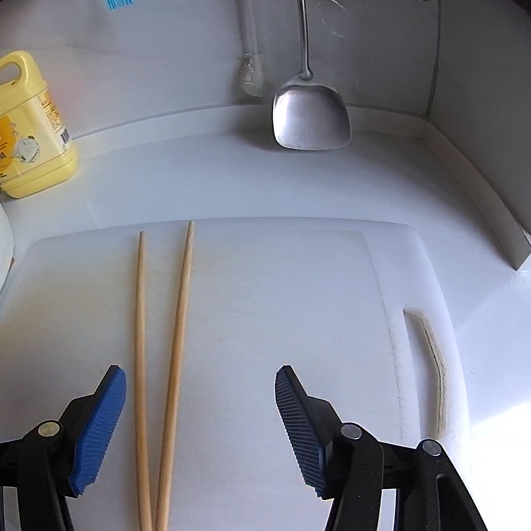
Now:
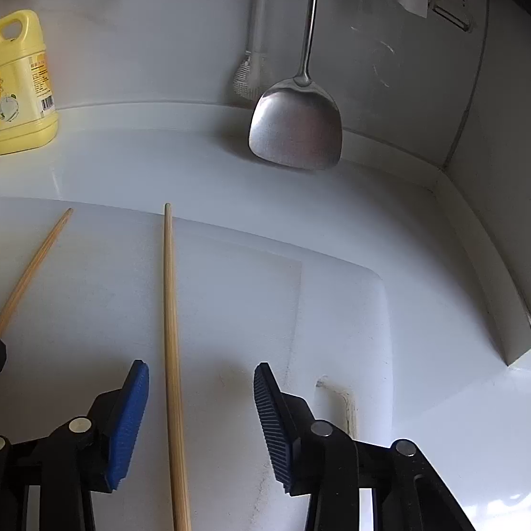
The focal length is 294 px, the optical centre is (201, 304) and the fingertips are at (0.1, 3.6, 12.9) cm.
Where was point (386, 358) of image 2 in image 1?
[435, 285]
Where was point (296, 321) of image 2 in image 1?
[376, 274]
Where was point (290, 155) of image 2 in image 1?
[310, 141]
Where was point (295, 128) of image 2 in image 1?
[309, 117]
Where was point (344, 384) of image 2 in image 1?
[417, 307]
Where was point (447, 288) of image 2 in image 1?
[458, 222]
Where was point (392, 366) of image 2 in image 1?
[440, 289]
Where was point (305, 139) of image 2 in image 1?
[319, 125]
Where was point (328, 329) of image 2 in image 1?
[396, 274]
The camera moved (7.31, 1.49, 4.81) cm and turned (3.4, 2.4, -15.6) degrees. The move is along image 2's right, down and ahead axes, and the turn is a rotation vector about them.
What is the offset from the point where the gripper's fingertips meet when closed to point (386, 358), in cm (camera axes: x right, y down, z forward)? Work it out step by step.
Match in image 1: (435, 285)
Lens distortion: too large to triangulate
Depth by eye ~ 13.7 cm
Right of the camera ~ 10.2 cm
Down from the camera ~ 3.0 cm
Offset = (right, down, depth) - fingertips = (10.2, 3.0, 13.7) - (0.1, 3.6, 12.9) = (10.1, -0.6, 0.8) cm
If I closed now, would that point be between the fingertips? no
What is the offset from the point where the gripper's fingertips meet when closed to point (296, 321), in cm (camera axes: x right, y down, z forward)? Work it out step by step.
Match in image 1: (376, 274)
Lens distortion: too large to triangulate
Depth by eye ~ 15.0 cm
Right of the camera ~ 5.0 cm
Down from the camera ~ 0.9 cm
Offset = (right, down, depth) - fingertips = (5.0, 0.9, 15.0) - (0.1, 3.6, 12.9) = (4.9, -2.7, 2.1) cm
If I closed now, would that point be between the fingertips? no
